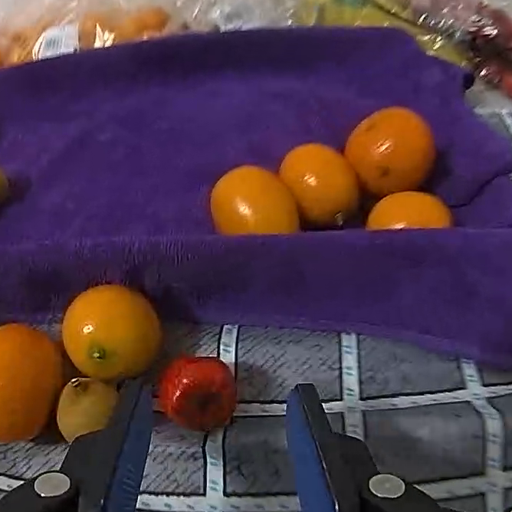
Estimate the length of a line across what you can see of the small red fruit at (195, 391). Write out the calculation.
Real size ~ 2.3 cm
Edge pixels: (195, 356), (195, 430)
Size in the image = 430 - 356 = 74 px
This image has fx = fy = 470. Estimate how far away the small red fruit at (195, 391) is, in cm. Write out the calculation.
Distance = focal length * real size / size in the image = 470 * 2.3 / 74 = 14.6 cm
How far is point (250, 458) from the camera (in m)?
0.135
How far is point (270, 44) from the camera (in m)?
0.283
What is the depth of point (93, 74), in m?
0.304
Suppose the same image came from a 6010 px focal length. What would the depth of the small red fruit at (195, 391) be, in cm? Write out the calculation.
Distance = focal length * real size / size in the image = 6010 * 2.3 / 74 = 186.8 cm
